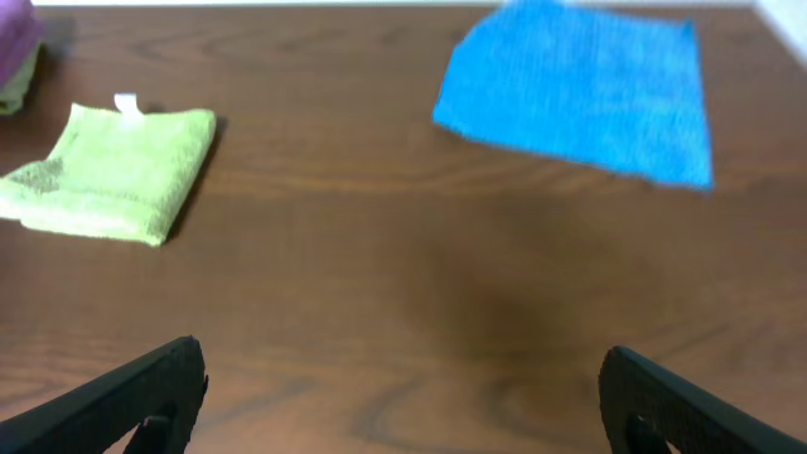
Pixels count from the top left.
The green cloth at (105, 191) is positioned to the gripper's left.
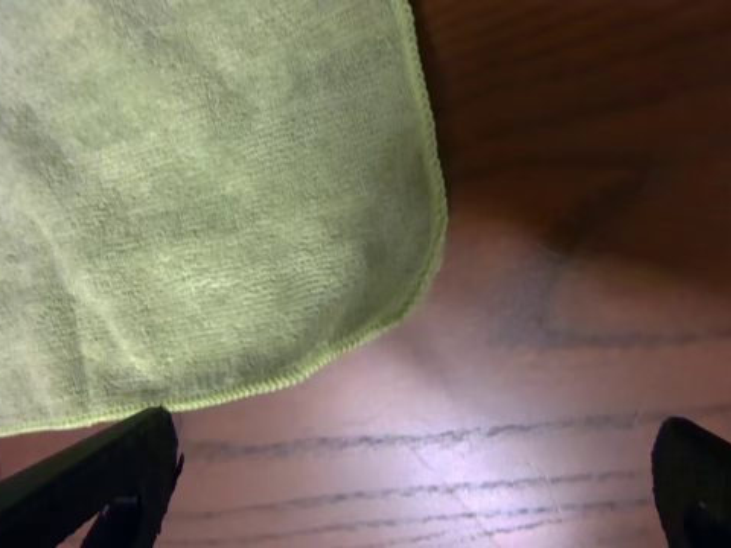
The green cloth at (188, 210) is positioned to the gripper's left.
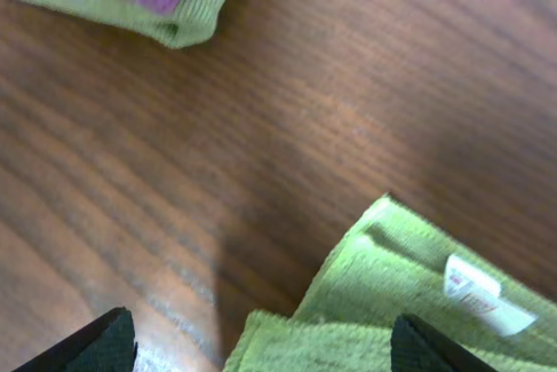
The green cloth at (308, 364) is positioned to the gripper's right.
